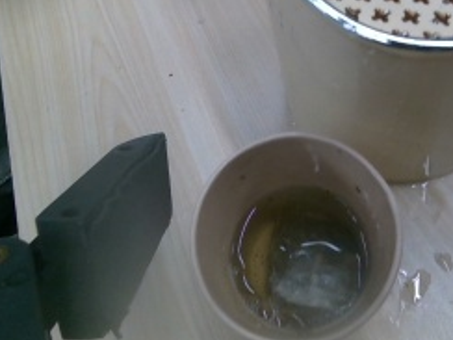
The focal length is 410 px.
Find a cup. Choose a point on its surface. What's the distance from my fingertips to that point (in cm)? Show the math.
Where the fingertips would meet: pixel (318, 152), depth ≈ 11.2 cm
Cup: pixel (297, 162), depth ≈ 16.9 cm
Ahead = object depth - fingertip depth = 16.9 - 11.2 = 5.7 cm
Right of the fingertips ≈ -0.4 cm
Down from the fingertips ≈ 0.7 cm
Distance = √(ahead² + right² + down²) = √(5.7² + (-0.4)² + 0.7²) = 5.8 cm
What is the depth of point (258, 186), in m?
0.176
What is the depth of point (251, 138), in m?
0.252
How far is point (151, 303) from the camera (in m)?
0.209
